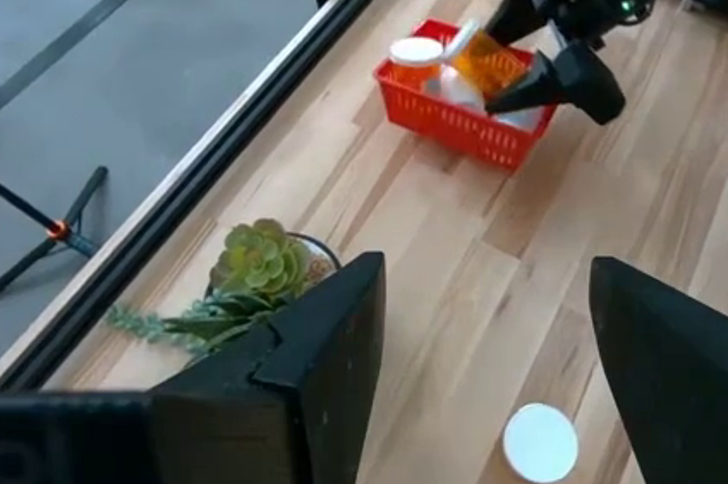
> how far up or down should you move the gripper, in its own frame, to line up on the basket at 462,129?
6.3 cm down.
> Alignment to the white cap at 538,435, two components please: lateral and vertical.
4.7 cm right; 20.4 cm down.
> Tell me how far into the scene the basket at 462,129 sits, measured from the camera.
48.8 cm.
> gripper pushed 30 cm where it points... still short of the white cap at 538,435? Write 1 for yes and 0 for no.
0
